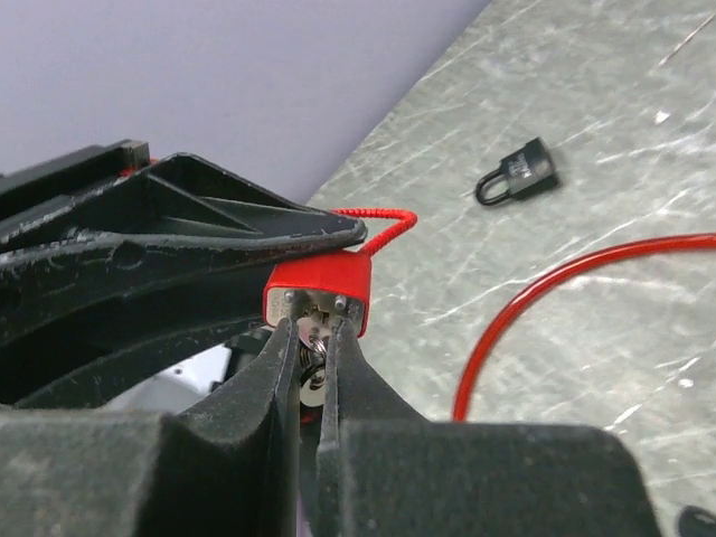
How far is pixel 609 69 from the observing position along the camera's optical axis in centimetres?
53.8

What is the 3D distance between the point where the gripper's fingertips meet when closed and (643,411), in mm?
364

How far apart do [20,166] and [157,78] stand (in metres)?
0.198

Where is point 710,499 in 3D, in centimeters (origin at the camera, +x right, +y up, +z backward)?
(25.4, -16.6, -35.7)

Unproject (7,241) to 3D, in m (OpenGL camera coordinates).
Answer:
(-0.092, 0.007, -0.122)

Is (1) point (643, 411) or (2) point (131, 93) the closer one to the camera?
(1) point (643, 411)

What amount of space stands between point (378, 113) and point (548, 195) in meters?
0.327

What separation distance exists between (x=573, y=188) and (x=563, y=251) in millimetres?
71

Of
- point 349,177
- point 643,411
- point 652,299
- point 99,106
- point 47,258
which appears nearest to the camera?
point 47,258

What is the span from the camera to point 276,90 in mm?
658

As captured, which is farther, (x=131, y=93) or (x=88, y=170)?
(x=131, y=93)

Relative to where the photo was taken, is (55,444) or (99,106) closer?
(55,444)

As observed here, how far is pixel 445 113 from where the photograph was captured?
65.8 centimetres

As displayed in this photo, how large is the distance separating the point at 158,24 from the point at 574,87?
48.3 cm

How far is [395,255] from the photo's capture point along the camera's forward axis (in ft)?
2.020

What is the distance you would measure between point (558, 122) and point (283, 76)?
0.354 meters

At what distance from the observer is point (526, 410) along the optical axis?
1.489ft

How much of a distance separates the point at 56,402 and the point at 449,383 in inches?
16.52

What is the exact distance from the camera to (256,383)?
0.294 ft

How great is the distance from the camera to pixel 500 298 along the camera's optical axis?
1.676ft

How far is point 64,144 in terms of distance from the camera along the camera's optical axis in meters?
0.579

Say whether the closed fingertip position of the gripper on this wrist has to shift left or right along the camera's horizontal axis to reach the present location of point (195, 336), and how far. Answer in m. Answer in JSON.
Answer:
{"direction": "left", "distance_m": 0.043}

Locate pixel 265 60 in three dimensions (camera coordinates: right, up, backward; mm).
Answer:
(-121, 272, -629)

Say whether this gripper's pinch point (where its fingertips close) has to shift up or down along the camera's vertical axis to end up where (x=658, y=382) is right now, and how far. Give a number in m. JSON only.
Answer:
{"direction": "down", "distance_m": 0.074}

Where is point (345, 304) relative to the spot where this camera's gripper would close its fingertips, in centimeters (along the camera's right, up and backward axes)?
(0.8, 0.6, -0.8)

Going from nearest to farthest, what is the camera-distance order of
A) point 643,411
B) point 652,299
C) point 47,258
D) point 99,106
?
point 47,258 → point 643,411 → point 652,299 → point 99,106

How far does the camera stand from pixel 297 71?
65.6 cm
